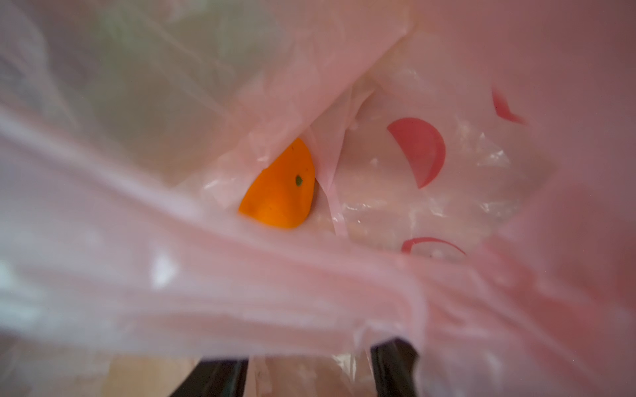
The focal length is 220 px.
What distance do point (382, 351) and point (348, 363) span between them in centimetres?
7.4

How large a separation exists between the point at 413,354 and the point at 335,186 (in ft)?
0.420

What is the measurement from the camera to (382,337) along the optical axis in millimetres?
78

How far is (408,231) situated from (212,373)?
0.133 m

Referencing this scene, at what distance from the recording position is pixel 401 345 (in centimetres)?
7.0

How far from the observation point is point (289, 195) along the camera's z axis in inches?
6.25

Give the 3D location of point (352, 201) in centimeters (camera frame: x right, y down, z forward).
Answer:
(3.3, 0.7, 17.6)

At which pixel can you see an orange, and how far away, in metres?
(279, 192), 0.155 metres

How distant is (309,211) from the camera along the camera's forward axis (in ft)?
0.566

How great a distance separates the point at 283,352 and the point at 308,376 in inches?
0.86

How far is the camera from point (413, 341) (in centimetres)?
13.1

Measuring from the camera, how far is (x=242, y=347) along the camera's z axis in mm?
81

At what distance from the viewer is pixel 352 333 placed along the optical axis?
0.465ft

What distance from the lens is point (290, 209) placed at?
0.525 ft

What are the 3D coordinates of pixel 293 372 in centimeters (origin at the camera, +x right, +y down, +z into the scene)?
(-1.1, 11.1, 14.6)
